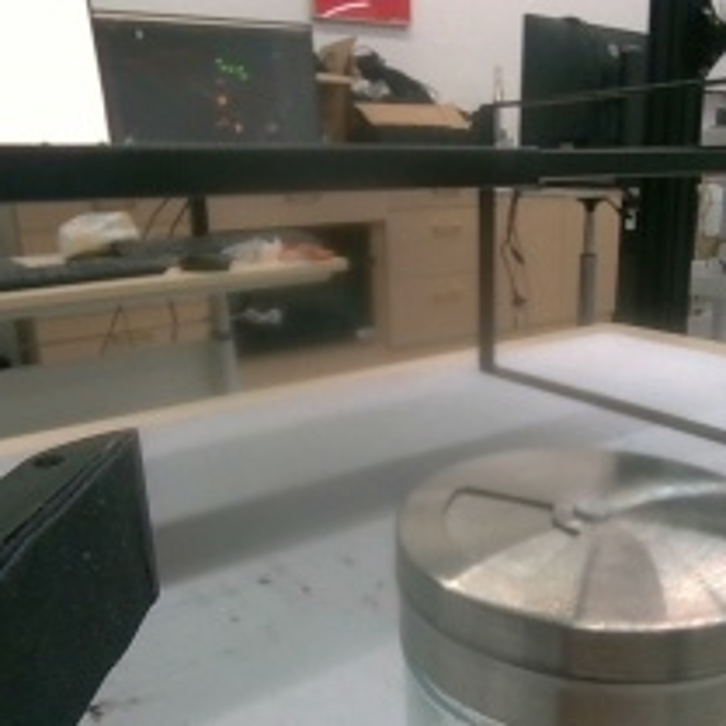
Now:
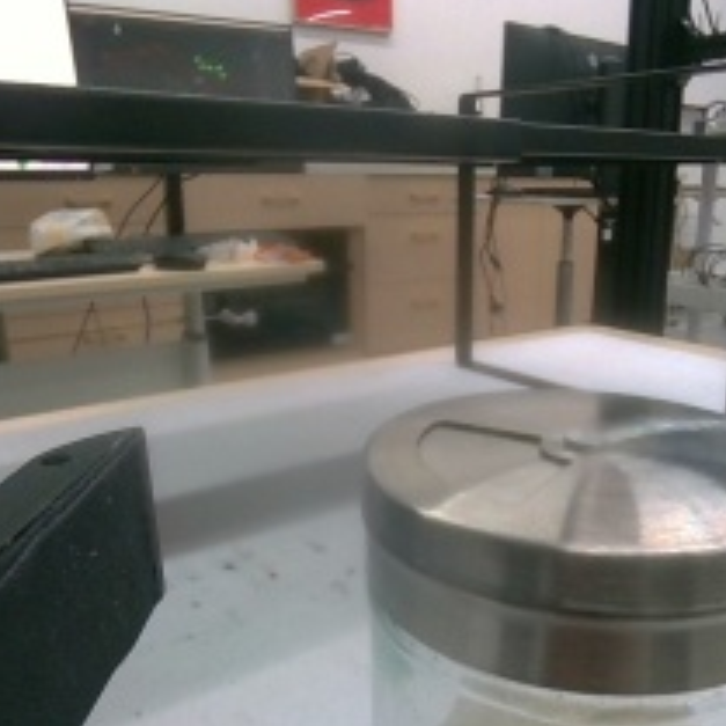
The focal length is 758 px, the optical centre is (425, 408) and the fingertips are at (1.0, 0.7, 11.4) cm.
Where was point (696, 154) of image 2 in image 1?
[712, 170]
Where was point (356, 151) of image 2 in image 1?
[378, 184]
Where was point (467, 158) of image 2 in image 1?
[485, 185]
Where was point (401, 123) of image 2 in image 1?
[420, 156]
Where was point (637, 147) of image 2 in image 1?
[654, 165]
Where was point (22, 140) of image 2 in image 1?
[45, 193]
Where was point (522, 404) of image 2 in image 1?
[538, 468]
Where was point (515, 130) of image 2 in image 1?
[532, 156]
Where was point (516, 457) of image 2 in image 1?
[531, 526]
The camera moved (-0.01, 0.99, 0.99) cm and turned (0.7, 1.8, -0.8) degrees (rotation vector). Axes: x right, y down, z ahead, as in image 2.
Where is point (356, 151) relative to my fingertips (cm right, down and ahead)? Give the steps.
Same point in image 1: (378, 184)
Lens distortion: small
Corrected for the turn = (378, 184) rotated by (-0.7, -1.8, 0.8) degrees = (357, 193)
Disparity in y = 193 - 151 = 42 px
Pixels from centre = 193 - 408 = -215 px
Depth = (focal length * move down - pixels from centre * move ahead) / disparity = (758 * 0.99 - (-215) * 0.99) / 42 = (750.42 - (-212.85)) / 42 = 963.27 / 42 = 22.9 cm
Right of the camera = (x - centre x) * depth / focal length = (356 - 425) * 22.9 / 758 = -2.1 cm
Down from the camera = (y - centre y) * depth / focal length = (151 - 408) * 22.9 / 758 = -7.8 cm
Offset = (right, down, depth) - fingertips = (-2.1, -7.8, 22.9) - (1.0, 0.7, 11.4) = (-3.1, -8.5, 11.5) cm
Between the fingers? no
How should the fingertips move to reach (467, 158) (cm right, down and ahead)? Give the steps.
Same point in image 1: (485, 185)
Lens distortion: small
Corrected for the turn = (485, 185) rotated by (-0.7, -1.8, 0.8) degrees = (464, 196)
Disparity in y = 196 - 158 = 38 px
Pixels from centre = 196 - 408 = -212 px
Depth = (focal length * move down - pixels from centre * move ahead) / disparity = (758 * 0.99 - (-212) * 0.99) / 38 = (750.42 - (-209.88)) / 38 = 960.3 / 38 = 25.3 cm
Right of the camera = (x - centre x) * depth / focal length = (467 - 425) * 25.3 / 758 = 1.4 cm
Down from the camera = (y - centre y) * depth / focal length = (158 - 408) * 25.3 / 758 = -8.3 cm
Offset = (right, down, depth) - fingertips = (1.4, -8.3, 25.3) - (1.0, 0.7, 11.4) = (0.4, -9.0, 13.9) cm
Between the fingers? no
